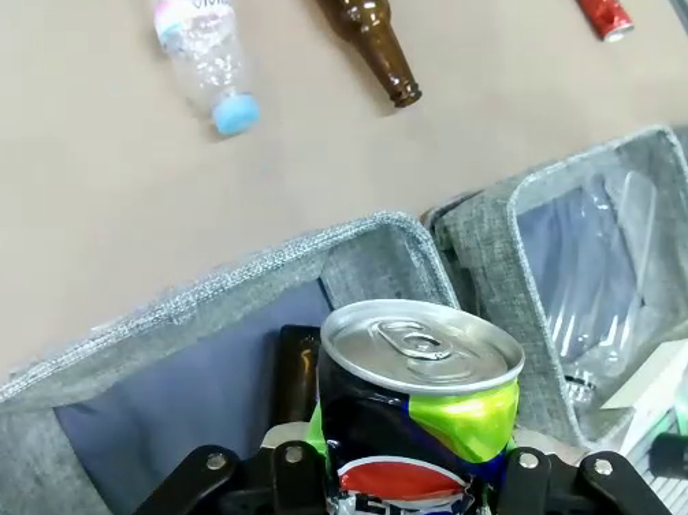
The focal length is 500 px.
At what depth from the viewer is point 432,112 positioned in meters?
0.445

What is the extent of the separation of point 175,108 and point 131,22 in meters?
0.095

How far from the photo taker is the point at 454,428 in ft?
0.330

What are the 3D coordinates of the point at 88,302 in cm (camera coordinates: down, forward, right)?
(3.1, 32.4, -18.4)

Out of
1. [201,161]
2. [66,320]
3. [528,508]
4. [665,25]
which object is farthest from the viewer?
[665,25]

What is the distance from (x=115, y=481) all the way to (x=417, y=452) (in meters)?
0.289

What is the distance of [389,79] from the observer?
16.06 inches

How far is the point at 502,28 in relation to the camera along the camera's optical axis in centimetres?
49.8

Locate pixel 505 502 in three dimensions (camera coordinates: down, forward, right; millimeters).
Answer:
(49, 87, 32)

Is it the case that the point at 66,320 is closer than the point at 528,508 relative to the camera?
No

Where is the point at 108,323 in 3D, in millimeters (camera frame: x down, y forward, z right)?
(45, 328, -169)

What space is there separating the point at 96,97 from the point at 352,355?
342 millimetres

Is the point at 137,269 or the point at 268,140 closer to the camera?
the point at 137,269

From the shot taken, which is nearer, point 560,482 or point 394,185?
point 560,482

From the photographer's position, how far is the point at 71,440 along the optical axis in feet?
0.965

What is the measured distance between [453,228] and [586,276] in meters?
0.185

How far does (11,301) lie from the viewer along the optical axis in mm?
305

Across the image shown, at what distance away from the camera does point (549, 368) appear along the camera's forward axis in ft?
1.081

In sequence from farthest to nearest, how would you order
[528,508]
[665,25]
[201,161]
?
[665,25] → [201,161] → [528,508]

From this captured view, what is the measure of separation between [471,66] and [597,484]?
460mm

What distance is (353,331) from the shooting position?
125mm

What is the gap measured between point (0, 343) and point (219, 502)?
0.300 m

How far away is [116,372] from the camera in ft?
0.983
